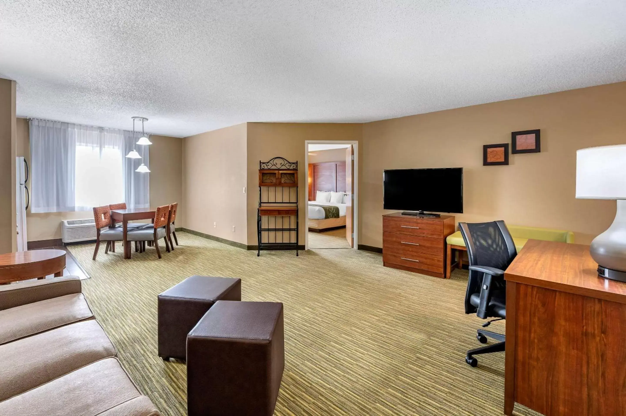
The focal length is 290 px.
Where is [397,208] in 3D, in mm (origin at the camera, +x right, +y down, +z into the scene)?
(1347, 9, 4680)

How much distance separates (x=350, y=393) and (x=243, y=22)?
2.59 meters

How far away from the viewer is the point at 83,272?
13.6 feet

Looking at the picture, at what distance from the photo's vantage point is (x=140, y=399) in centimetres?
106

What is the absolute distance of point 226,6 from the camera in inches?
75.4

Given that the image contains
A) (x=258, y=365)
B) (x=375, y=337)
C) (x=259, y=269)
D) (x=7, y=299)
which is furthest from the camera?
(x=259, y=269)

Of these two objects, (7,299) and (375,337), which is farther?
(375,337)

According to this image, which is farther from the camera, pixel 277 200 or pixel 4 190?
pixel 277 200

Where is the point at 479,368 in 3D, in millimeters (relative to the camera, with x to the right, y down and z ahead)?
(1146, 1104, 2018)

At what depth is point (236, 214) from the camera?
19.3 ft

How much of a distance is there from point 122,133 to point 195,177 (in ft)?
5.68

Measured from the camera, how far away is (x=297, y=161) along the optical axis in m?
5.54

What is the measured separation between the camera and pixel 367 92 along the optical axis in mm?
3646

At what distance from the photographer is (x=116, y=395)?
107 cm

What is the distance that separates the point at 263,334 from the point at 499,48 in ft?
9.54

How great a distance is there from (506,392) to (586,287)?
2.34 ft

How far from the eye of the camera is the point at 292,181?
5465 millimetres

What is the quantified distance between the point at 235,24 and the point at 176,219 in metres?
6.40

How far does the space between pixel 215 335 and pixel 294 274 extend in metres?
2.62

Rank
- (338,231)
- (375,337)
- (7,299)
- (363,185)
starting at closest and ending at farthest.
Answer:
(7,299), (375,337), (363,185), (338,231)

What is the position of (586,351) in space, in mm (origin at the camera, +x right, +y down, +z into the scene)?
(1313, 689, 1411)

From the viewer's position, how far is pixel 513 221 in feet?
13.1

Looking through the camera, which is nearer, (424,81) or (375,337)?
(375,337)
